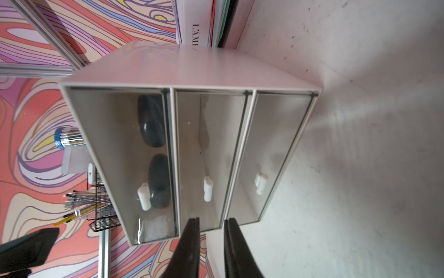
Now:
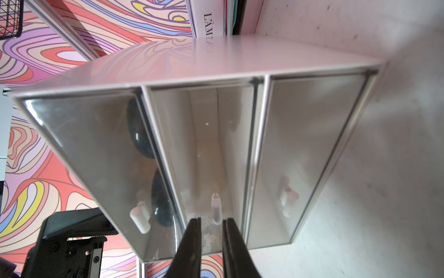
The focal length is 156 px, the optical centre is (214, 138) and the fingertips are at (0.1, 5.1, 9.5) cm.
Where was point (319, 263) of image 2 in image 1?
[279, 230]
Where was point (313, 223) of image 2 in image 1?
[275, 200]
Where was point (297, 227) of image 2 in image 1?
[265, 206]
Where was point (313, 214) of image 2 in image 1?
[276, 194]
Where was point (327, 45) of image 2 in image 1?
[290, 72]
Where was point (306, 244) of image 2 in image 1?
[270, 218]
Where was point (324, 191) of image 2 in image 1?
[284, 176]
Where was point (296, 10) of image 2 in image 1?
[270, 40]
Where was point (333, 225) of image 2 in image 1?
[289, 198]
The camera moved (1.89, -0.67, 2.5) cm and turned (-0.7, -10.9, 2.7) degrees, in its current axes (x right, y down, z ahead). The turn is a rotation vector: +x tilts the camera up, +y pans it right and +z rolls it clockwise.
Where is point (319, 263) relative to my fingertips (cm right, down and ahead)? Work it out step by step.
In image 1: (279, 230)
Lens distortion: small
Without the rotation = (279, 230) rotated by (0.7, 10.9, -2.7) degrees = (322, 233)
Disparity in y = 233 - 263 = -30 px
Pixels from centre = 233 - 138 = 95 px
Depth = (focal length * move down - pixels from centre * move ahead) / disparity = (156 * (-0.67) - 95 * 2.5) / (-30) = (-104.52 - 237.5) / (-30) = -342.02 / (-30) = 11.4 cm
Right of the camera: about 7.7 cm
Down from the camera: about 8.5 cm
From the fingertips = (right, down, depth) - fingertips = (7.7, 8.5, 11.4) - (0.1, 5.1, 9.5) = (7.6, 3.4, 1.9) cm
Between the fingers? no
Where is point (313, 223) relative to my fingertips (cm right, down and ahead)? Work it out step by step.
In image 1: (275, 200)
Lens distortion: small
Without the rotation = (275, 200) rotated by (0.7, 10.9, -2.7) degrees = (315, 200)
Disparity in y = 200 - 223 = -23 px
Pixels from centre = 200 - 138 = 62 px
Depth = (focal length * move down - pixels from centre * move ahead) / disparity = (156 * (-0.67) - 62 * 2.5) / (-23) = (-104.52 - 155) / (-23) = -259.52 / (-23) = 11.3 cm
Right of the camera: about 7.2 cm
Down from the camera: about 5.8 cm
From the fingertips = (right, down, depth) - fingertips = (7.2, 5.8, 11.3) - (0.1, 5.1, 9.5) = (7.1, 0.7, 1.8) cm
Between the fingers? no
